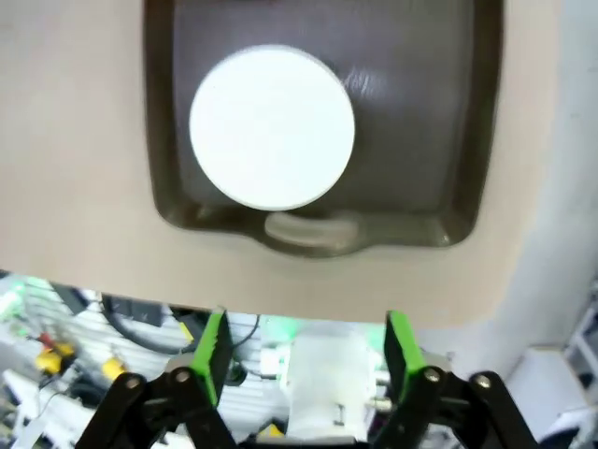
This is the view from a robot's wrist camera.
the bowl at pixel column 273, row 126 distance from viewpoint: 213 millimeters
the surface at column 544, row 233 distance from the bowl at pixel column 273, row 126: 1463 millimeters
the surface at column 195, row 184 depth: 300 millimeters
